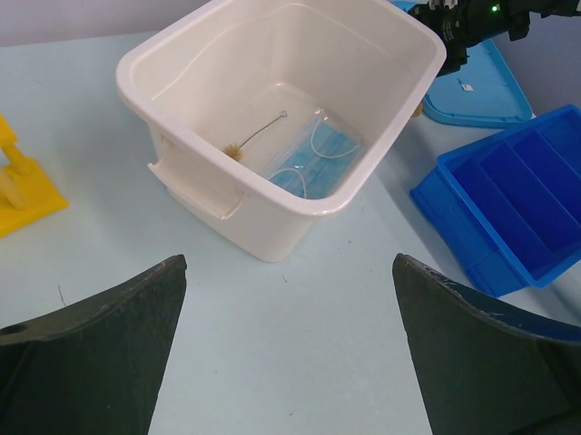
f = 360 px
Quick one: in the image, is the yellow holed tube rack located at (29, 197) right of the blue face mask located at (320, 158) or left of it? left
fingertips past the yellow holed tube rack located at (29, 197) after moving the gripper 30 centimeters forward? Write 1 for yes and 0 for no. 1
